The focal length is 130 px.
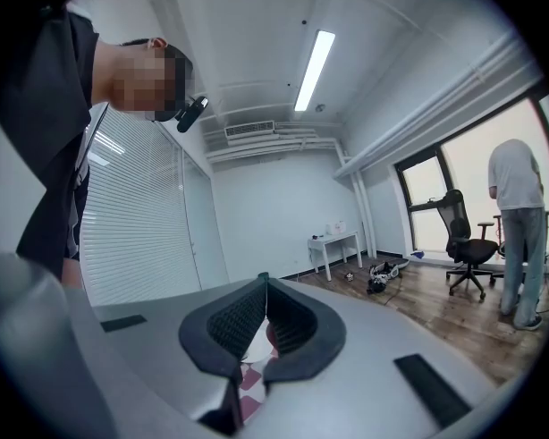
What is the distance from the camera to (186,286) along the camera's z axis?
3.412 ft

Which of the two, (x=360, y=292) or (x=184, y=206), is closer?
(x=184, y=206)

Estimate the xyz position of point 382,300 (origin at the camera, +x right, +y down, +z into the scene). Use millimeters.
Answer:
(1353, 1026, 1306)

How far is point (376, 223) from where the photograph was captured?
264.0 cm

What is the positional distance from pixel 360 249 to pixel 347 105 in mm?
3350

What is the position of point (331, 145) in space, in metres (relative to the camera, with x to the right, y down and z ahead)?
(1.341, -1.718, 2.781)

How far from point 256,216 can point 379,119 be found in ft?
10.017

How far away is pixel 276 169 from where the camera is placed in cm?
293.6

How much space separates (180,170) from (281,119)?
7.810ft

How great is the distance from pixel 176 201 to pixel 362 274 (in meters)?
3.018

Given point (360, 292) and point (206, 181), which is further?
point (206, 181)

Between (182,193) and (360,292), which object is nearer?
(182,193)

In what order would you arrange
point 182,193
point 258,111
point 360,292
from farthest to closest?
point 258,111 > point 360,292 > point 182,193

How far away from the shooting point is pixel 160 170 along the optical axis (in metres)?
0.944

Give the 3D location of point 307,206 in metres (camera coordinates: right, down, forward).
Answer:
(0.724, -0.275, 2.942)

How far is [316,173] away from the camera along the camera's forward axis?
304.0 cm

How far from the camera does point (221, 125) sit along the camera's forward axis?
2.271 meters

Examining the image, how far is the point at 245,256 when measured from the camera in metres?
2.690

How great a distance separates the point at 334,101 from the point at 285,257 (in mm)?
3462

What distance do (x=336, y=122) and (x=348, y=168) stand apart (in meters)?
1.203

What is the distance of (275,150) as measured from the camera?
2684 millimetres

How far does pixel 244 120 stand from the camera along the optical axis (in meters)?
2.370

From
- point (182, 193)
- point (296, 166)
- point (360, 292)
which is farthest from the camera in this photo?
point (296, 166)
